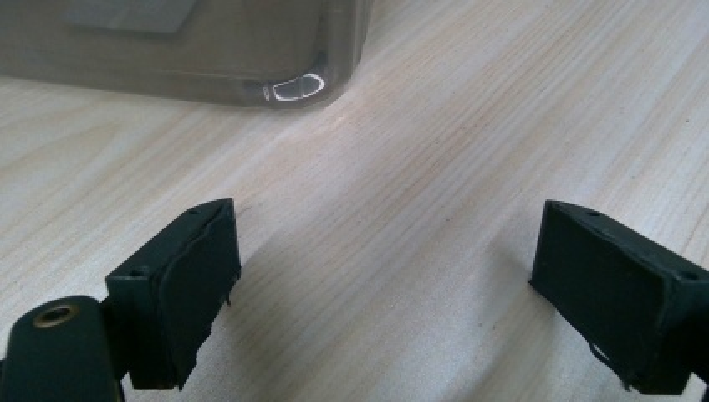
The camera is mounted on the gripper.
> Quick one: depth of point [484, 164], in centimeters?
around 11.9 cm
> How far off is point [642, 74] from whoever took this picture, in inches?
around 5.4 in
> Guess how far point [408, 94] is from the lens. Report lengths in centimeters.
around 13.3 cm
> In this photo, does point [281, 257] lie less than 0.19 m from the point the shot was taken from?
yep
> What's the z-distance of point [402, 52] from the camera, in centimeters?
around 14.3 cm
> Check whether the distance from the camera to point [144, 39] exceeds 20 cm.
nope
